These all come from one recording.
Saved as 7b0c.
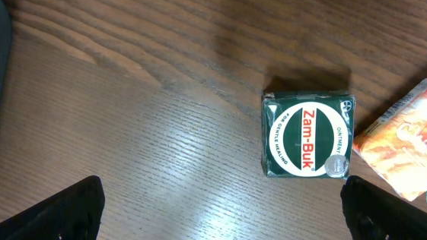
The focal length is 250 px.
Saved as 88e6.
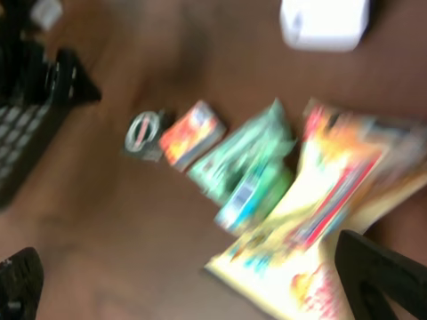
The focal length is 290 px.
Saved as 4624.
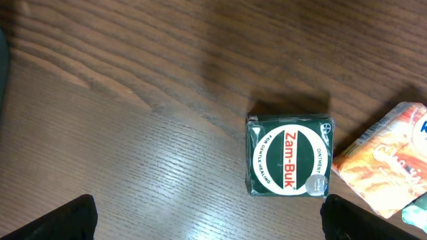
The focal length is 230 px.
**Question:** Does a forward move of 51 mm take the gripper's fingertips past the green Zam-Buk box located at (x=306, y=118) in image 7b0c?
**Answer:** No.

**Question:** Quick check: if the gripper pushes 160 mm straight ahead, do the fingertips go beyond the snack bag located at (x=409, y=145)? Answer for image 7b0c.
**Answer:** Yes.

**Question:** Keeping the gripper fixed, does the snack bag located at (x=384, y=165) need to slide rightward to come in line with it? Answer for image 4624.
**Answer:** No.

